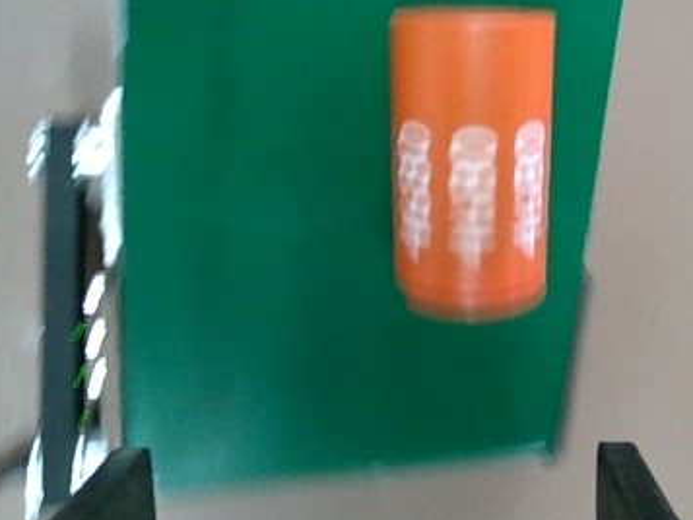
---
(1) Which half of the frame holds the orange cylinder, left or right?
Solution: Right.
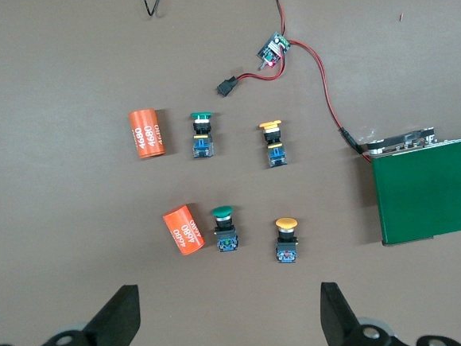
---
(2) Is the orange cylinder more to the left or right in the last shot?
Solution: Left.
